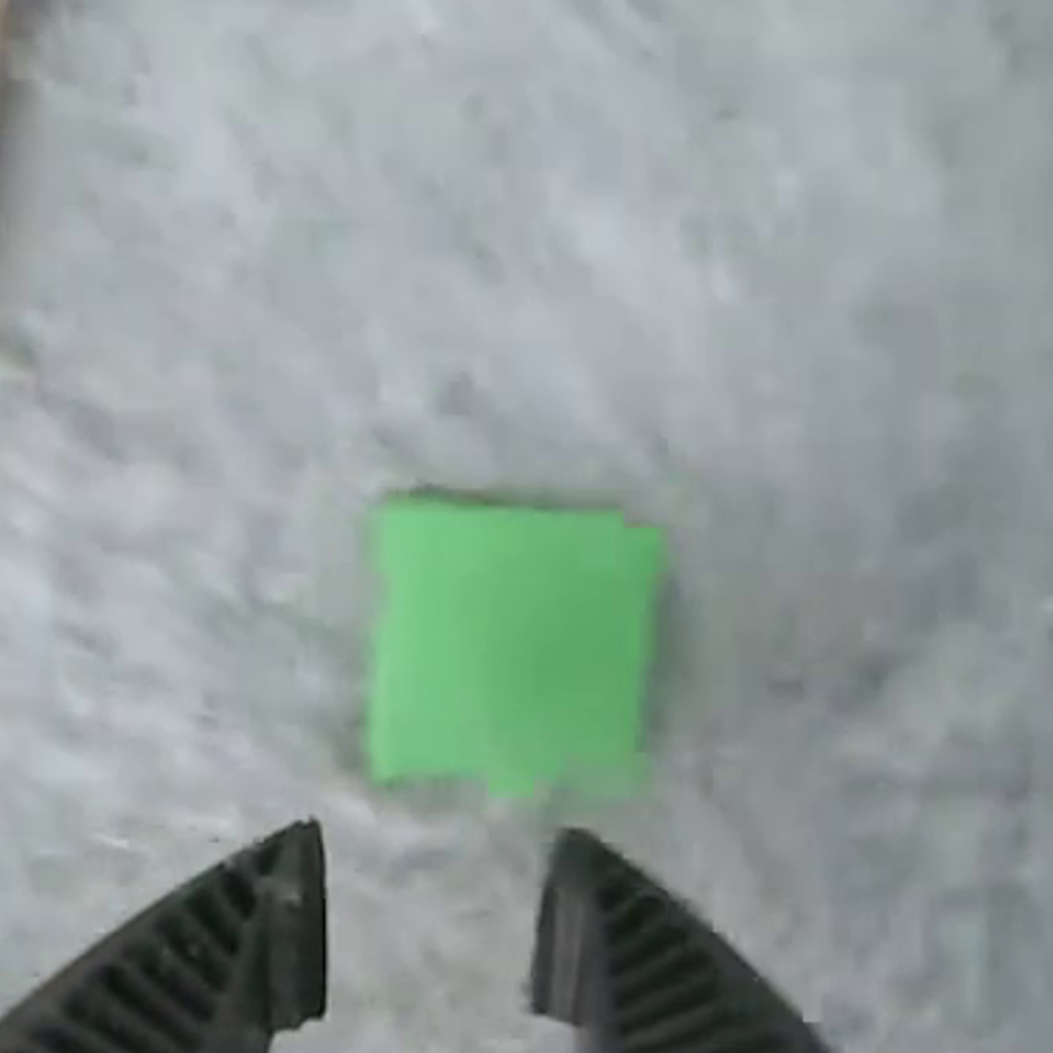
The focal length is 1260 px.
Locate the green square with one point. (509, 644)
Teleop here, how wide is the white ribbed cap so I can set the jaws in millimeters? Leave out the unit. not in this picture
